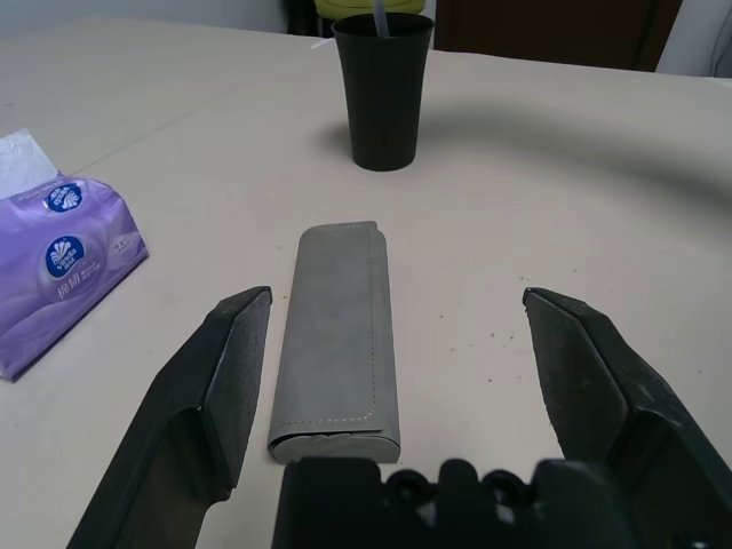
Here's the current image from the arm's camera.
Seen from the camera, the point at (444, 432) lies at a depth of 21.4cm.
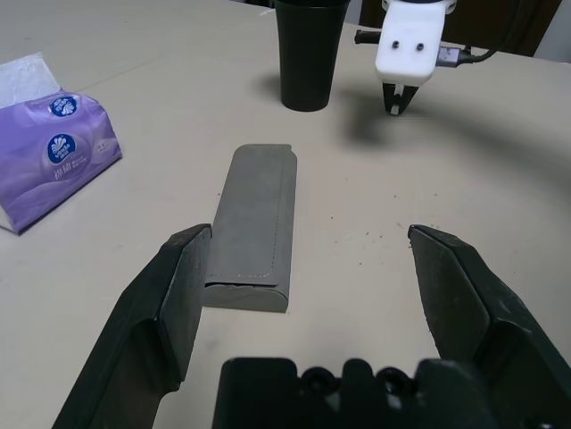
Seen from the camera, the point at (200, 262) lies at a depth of 11.0cm.
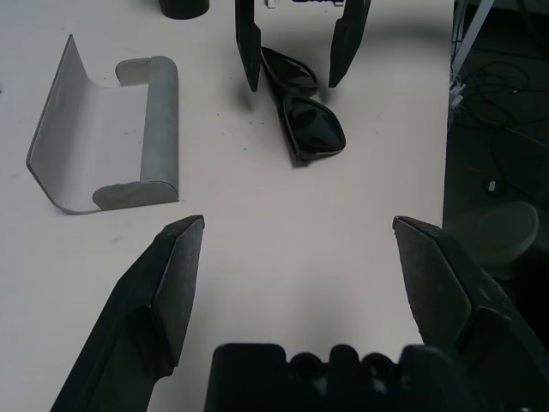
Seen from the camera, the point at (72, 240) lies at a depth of 22.5cm.
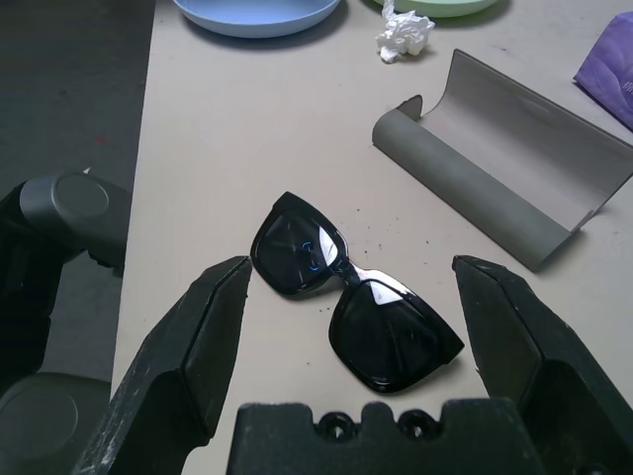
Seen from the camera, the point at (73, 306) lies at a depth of 110.5cm.
